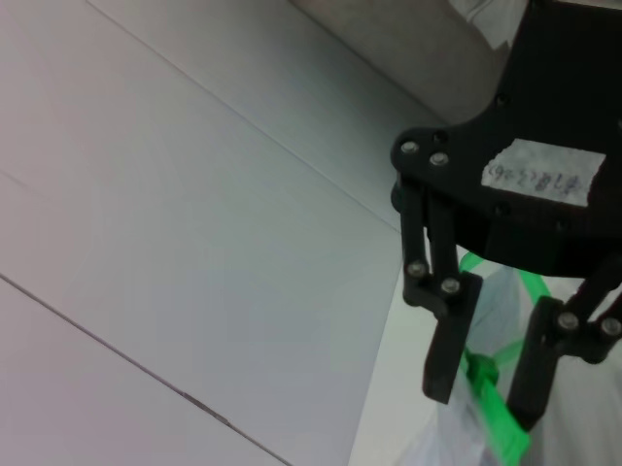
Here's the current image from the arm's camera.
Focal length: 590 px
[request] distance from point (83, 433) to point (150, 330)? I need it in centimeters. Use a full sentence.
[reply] The 3D distance between point (83, 433) and point (150, 330) comes to 10.6 centimeters.
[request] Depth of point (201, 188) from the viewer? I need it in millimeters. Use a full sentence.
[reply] Point (201, 188) has a depth from the camera of 669 millimeters.
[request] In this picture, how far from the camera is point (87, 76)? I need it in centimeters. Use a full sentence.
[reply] The estimated depth of point (87, 76) from the camera is 67.6 centimeters.
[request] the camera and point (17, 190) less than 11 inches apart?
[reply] No
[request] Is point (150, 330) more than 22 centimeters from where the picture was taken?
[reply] Yes
